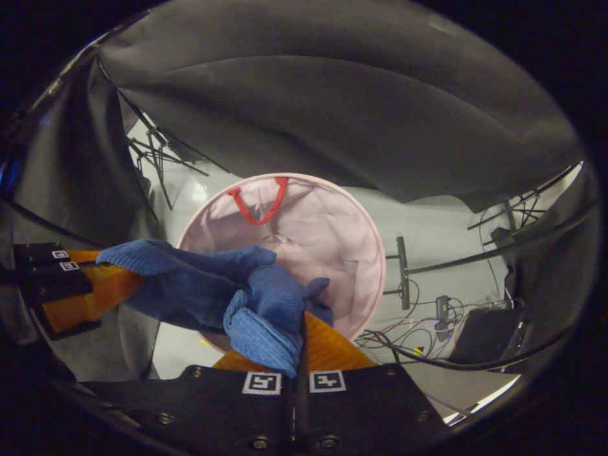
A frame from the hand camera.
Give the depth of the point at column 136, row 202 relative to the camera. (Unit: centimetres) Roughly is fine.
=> About 63 cm from the camera.
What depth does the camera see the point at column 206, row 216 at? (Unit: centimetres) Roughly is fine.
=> 38 cm.
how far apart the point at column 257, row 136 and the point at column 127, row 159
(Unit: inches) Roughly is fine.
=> Just about 20 in.
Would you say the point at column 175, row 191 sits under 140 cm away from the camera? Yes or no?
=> Yes
